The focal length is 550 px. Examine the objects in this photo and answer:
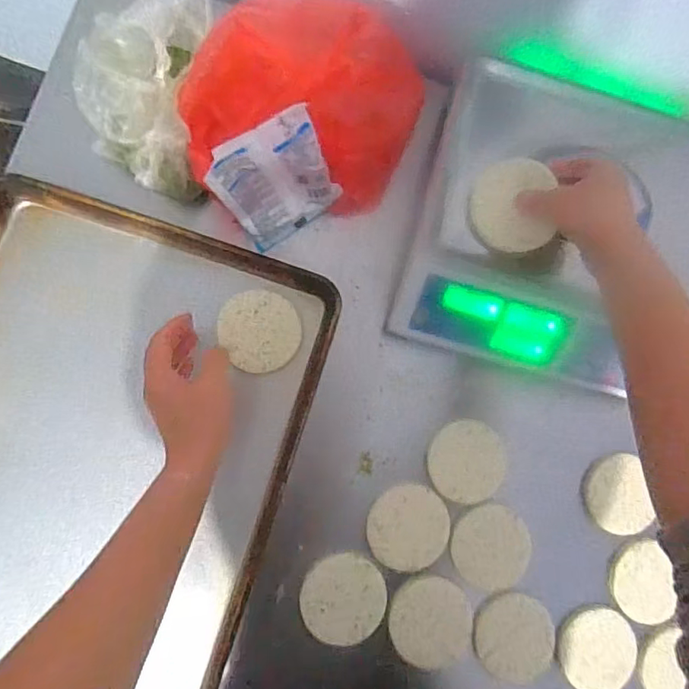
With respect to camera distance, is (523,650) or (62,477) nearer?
(523,650)

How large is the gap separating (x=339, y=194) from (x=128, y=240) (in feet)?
0.843

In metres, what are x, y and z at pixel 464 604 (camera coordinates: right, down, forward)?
(0.142, 0.303, 0.636)

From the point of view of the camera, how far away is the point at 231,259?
0.645 metres

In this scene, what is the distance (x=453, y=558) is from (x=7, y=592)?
53.6 centimetres

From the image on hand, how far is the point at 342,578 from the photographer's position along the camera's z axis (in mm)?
632

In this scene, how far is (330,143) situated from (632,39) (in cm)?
34.3

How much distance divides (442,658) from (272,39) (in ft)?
2.237

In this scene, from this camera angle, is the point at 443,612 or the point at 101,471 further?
the point at 101,471

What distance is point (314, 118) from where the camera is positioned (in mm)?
558

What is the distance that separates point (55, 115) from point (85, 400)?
0.345 m

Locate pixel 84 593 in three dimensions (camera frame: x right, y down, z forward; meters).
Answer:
(-0.186, 0.180, 0.415)

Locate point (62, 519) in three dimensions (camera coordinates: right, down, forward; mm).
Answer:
(-349, 218, 718)

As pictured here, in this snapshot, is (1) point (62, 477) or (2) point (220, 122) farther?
(1) point (62, 477)

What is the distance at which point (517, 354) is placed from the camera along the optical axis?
639mm

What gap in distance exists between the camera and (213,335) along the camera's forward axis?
25.26 inches

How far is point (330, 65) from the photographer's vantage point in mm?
521

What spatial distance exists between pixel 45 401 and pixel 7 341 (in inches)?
3.27

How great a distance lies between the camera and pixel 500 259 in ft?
1.864

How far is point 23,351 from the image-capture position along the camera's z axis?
669 mm

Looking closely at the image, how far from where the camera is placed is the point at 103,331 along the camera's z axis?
69.1 cm

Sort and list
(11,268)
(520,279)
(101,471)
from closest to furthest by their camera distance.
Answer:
1. (520,279)
2. (11,268)
3. (101,471)

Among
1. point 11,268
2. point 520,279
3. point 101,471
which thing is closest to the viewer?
point 520,279
